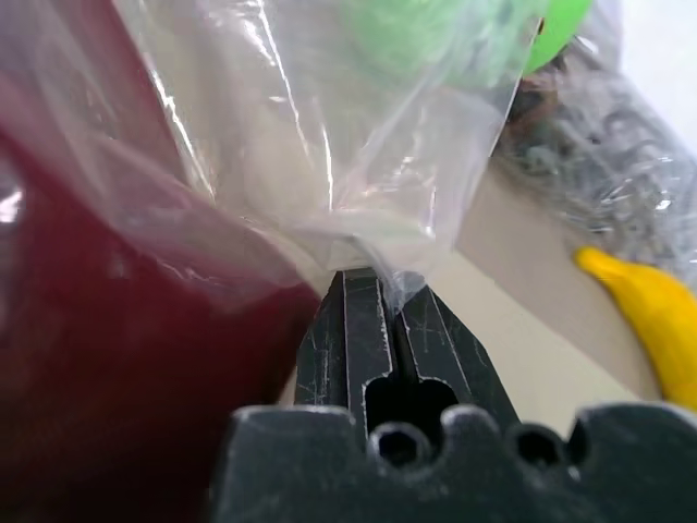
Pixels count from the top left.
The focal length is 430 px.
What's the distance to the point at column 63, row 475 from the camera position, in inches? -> Approx. 2.8 in
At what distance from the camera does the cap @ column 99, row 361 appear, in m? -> Approx. 0.078 m
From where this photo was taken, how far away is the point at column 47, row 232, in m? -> Approx. 0.079 m
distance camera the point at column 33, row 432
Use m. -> Approx. 0.072 m
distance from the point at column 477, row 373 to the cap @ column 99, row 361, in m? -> Approx. 0.066 m
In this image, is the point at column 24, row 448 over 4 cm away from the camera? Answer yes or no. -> Yes
